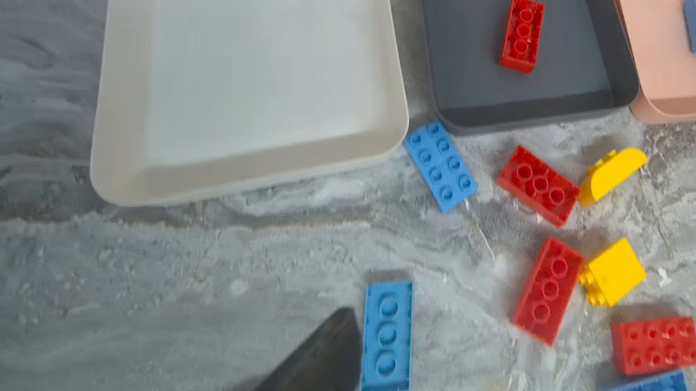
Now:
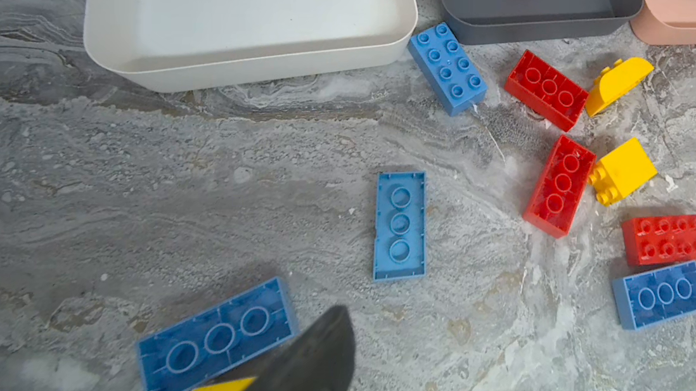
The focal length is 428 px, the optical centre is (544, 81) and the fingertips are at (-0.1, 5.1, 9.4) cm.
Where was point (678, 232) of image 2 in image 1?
[667, 337]
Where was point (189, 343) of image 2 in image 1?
out of view
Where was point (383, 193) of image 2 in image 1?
[372, 303]
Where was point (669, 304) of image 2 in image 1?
out of view
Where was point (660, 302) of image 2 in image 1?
out of view
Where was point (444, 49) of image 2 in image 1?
[436, 149]
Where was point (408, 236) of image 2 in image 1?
[395, 349]
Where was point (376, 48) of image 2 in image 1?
[369, 157]
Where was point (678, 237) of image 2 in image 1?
[667, 343]
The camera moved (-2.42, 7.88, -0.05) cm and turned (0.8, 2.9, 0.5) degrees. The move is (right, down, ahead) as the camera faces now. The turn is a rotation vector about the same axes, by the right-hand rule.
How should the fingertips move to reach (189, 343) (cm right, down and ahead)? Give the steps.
Same point in image 1: out of view, so can't triangulate
Estimated depth ≈ 21.8 cm
Right of the camera ≈ -18.2 cm
Down from the camera ≈ 12.5 cm
Offset = (right, down, depth) − fingertips = (-18.2, 12.5, 21.8) − (-0.1, 5.1, 9.4) = (-18.1, 7.4, 12.4) cm
Would closing now pinch that exact spot? no
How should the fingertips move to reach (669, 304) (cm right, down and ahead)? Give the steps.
Same point in image 1: out of view, so can't triangulate
Estimated depth ≈ 31.4 cm
Right of the camera ≈ 9.2 cm
Down from the camera ≈ 15.3 cm
Offset = (right, down, depth) − fingertips = (9.2, 15.3, 31.4) − (-0.1, 5.1, 9.4) = (9.3, 10.2, 22.0) cm
Would closing now pinch that exact spot? no
